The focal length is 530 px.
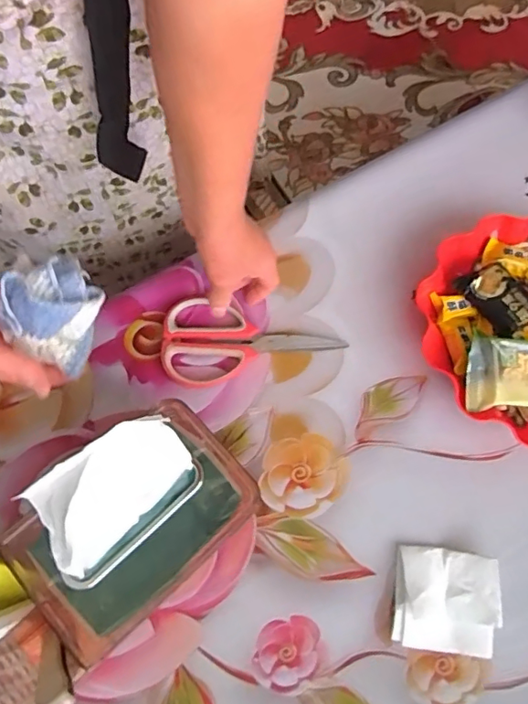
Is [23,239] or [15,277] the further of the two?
[23,239]

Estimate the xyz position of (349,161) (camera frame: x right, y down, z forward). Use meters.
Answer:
(0.183, -0.408, 1.126)

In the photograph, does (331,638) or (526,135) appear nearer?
(331,638)

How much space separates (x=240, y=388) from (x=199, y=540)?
16.6cm

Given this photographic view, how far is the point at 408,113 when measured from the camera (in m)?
1.159

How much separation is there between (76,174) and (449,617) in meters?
0.556

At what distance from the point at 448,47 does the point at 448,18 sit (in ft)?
0.246

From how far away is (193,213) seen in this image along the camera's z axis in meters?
0.422

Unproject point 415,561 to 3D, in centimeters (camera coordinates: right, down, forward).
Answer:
(13.4, 18.6, 46.6)

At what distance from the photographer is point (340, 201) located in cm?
59.4

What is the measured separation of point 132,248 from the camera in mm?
722

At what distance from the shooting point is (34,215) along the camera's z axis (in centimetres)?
57.4

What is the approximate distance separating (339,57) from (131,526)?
1164 millimetres

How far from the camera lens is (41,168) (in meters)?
0.531

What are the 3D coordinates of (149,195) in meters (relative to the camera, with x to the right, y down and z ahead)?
(-0.138, -0.188, 0.631)

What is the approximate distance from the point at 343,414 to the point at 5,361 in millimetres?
303

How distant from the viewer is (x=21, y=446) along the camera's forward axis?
20.05 inches

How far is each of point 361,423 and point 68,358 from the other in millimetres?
277

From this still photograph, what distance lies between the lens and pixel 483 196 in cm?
59.2

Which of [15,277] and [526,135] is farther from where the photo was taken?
[526,135]

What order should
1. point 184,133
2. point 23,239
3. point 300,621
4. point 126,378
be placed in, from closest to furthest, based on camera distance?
1. point 184,133
2. point 300,621
3. point 126,378
4. point 23,239

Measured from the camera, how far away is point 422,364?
20.70 inches

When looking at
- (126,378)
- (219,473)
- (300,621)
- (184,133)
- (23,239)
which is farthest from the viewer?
(23,239)
